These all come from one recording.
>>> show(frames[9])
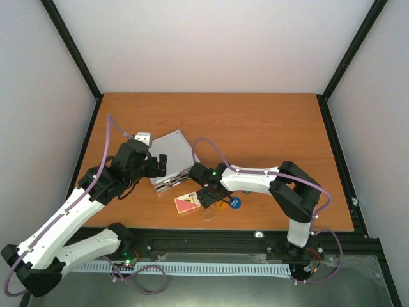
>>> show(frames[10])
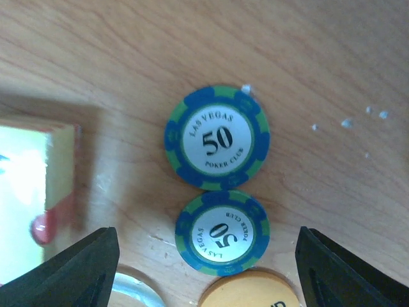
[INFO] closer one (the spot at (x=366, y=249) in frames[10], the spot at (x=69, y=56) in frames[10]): spot at (x=69, y=56) in frames[10]
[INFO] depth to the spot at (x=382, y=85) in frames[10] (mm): 95
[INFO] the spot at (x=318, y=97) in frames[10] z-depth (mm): 95
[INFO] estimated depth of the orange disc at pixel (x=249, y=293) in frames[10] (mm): 111
